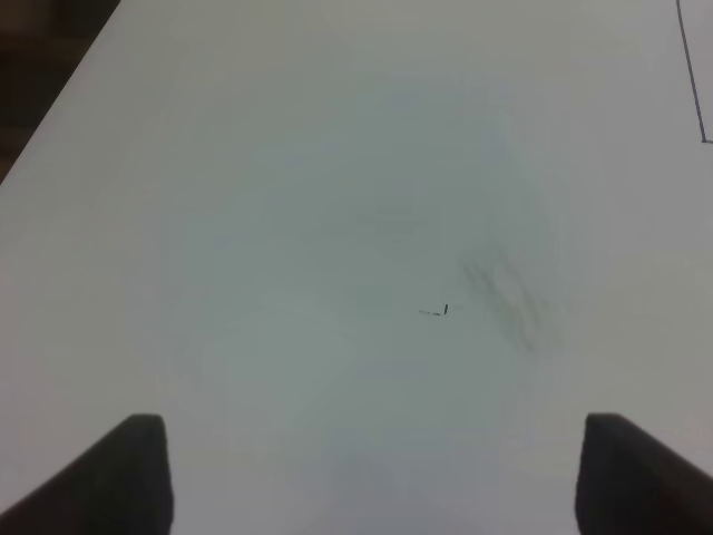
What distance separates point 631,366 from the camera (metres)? Roughly 0.39 metres.
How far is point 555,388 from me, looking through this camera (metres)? I'd say 0.38 metres.
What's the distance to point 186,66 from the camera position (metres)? I'd say 0.53 metres.
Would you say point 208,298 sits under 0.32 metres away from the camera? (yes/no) no
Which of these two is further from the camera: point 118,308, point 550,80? Point 550,80 is further away.
